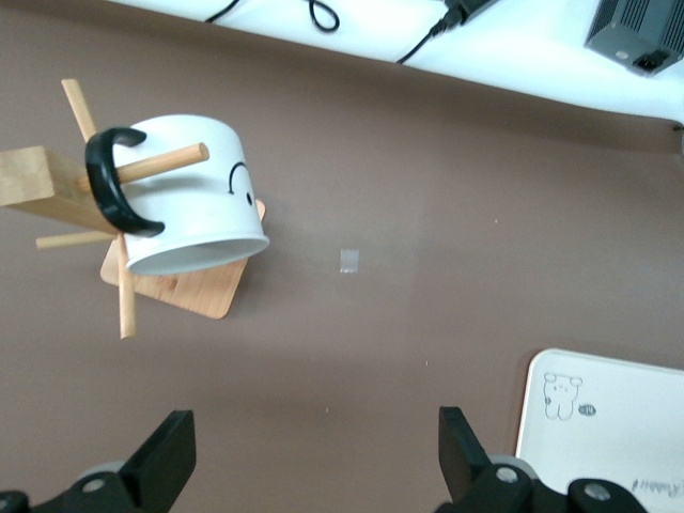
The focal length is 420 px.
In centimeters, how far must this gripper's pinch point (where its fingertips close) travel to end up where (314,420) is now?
40.2

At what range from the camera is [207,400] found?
1.712 ft

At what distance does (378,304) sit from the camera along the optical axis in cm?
55.7

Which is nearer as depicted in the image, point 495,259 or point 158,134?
point 158,134

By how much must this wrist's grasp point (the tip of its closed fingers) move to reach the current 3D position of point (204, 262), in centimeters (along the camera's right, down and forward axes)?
(-10.4, -6.1, 17.1)

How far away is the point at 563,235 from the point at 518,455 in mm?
317

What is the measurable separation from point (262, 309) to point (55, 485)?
12.64 inches

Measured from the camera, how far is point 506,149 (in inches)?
23.29

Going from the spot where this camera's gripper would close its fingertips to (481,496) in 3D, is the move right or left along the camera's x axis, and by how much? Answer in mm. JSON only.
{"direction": "right", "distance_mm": 42}

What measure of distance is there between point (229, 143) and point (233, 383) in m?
0.347

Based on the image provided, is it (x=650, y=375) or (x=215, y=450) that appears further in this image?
(x=650, y=375)

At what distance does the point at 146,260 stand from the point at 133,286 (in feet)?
0.082

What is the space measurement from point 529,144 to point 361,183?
0.255 metres

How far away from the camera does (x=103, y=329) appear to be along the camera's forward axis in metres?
0.511

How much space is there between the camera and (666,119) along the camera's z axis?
630mm

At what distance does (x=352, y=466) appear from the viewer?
54.1cm

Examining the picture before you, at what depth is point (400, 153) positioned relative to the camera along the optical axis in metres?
0.571

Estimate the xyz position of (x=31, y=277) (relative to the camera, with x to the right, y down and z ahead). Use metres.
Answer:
(-0.385, 0.020, 0.503)

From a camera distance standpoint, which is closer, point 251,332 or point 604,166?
point 251,332

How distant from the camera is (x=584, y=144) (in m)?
0.608

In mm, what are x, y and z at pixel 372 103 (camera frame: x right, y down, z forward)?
(37, -218, 569)

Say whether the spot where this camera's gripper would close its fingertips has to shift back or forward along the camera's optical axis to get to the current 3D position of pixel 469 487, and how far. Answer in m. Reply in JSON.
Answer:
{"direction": "back", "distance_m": 0.054}

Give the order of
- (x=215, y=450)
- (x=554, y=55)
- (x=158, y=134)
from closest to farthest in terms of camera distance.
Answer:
1. (x=158, y=134)
2. (x=215, y=450)
3. (x=554, y=55)

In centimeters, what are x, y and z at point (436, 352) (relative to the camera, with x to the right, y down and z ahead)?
(12.4, 12.4, 56.4)

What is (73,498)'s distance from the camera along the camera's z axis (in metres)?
0.098

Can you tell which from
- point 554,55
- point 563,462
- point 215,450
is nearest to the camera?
point 215,450

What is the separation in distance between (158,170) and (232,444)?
41.5cm
